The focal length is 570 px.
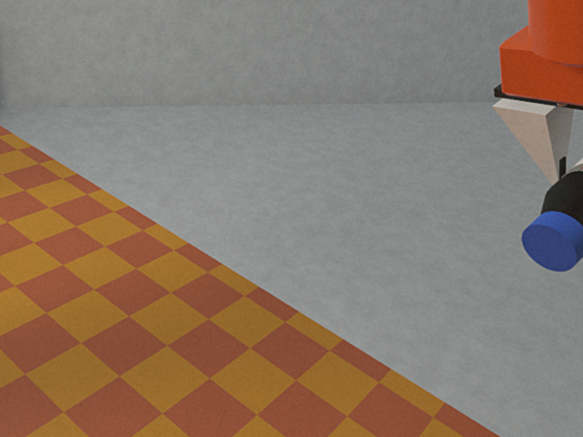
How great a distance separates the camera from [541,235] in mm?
309

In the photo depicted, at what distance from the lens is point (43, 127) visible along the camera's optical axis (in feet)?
8.462

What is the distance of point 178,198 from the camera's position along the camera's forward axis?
7.297ft

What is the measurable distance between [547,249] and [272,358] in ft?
0.633

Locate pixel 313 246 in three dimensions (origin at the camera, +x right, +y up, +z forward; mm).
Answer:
(79, -100, 2080)

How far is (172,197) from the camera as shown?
7.295ft

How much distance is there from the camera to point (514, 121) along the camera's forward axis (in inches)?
13.15

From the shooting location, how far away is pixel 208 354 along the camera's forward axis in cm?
39.7

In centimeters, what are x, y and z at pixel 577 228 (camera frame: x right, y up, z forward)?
(14.5, -0.5, 30.1)

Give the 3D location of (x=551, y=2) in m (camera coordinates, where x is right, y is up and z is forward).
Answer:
(0.114, 0.095, 0.259)

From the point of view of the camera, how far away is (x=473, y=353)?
171.8 centimetres

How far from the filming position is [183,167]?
245.0 centimetres

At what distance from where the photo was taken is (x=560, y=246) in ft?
0.996
